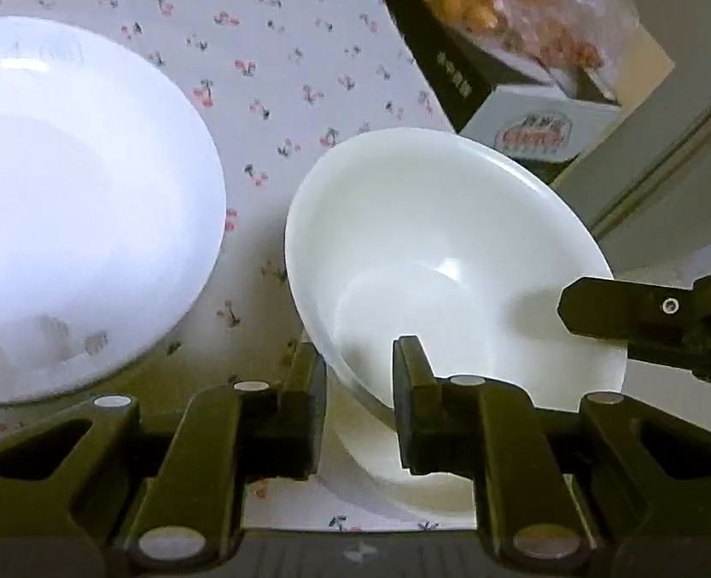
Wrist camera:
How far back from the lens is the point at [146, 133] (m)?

Looks like 0.255 metres.

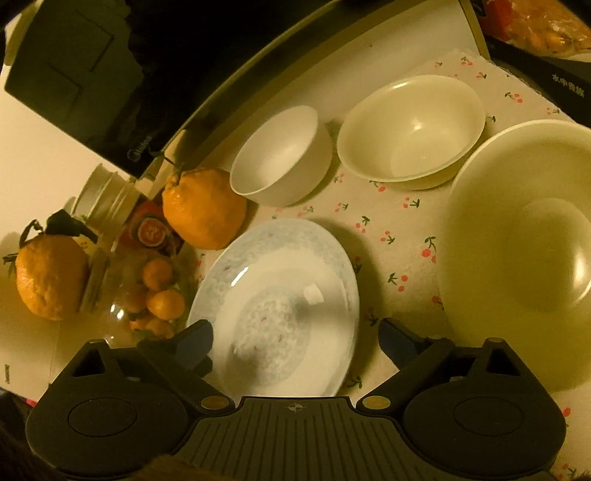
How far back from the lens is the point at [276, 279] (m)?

Looks like 0.232 metres.

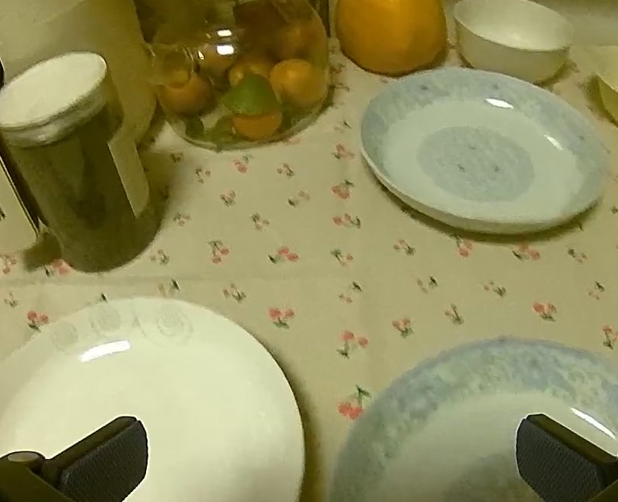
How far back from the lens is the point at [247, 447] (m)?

Looks like 0.254 metres.

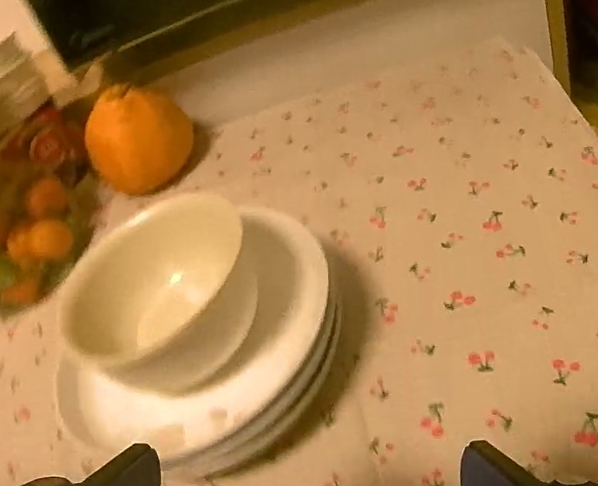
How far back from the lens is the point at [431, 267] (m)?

Looks like 0.343 metres.

